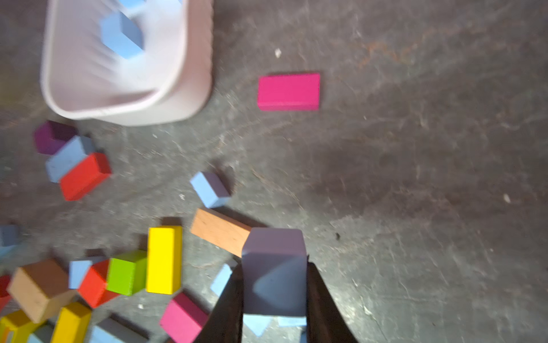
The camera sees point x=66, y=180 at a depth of 238 mm.
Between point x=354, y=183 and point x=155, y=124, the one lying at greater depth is point x=155, y=124.
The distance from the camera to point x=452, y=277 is 155 mm.
